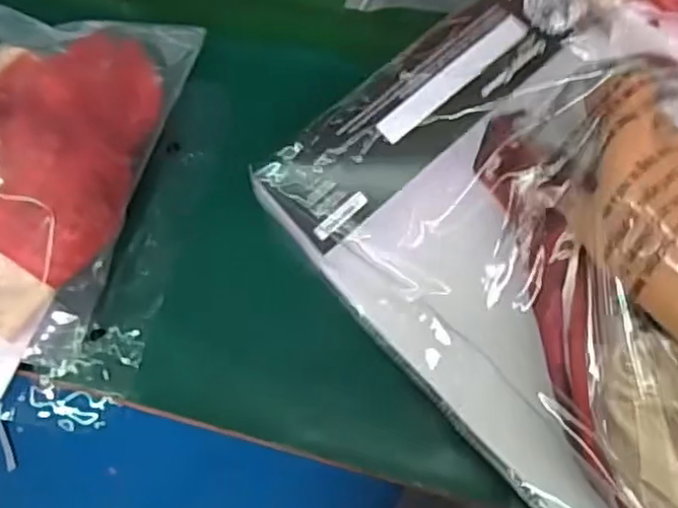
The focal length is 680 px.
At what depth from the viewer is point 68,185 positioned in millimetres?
491

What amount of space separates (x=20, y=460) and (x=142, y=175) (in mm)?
867

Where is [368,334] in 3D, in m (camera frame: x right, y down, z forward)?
(0.022, 0.055, 0.467)

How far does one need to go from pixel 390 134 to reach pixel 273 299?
5.72 inches

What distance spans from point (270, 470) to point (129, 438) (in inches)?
9.78

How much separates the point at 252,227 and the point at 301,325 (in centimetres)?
9.2

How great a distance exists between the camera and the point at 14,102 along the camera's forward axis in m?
0.496

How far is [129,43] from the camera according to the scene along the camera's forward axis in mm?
549

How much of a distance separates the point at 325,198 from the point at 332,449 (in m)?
0.171

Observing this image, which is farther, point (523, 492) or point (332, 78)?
point (332, 78)

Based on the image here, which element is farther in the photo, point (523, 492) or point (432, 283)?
point (432, 283)

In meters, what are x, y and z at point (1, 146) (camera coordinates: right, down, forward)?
(-0.233, -0.075, 0.487)

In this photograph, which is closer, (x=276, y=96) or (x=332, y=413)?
(x=332, y=413)

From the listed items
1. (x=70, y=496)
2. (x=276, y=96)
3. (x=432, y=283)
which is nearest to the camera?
(x=432, y=283)

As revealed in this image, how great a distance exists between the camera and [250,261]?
50.9 cm

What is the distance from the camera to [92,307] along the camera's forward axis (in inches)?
19.34

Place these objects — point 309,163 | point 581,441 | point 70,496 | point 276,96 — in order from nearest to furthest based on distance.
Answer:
point 581,441
point 309,163
point 276,96
point 70,496

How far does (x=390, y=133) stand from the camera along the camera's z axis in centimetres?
48.7

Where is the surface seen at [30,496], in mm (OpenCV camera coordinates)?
(-520, 412, 1189)

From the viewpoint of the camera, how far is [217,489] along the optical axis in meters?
1.129

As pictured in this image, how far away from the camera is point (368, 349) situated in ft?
1.522

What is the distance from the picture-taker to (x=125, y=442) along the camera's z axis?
1.172 m

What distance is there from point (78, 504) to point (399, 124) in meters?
0.981
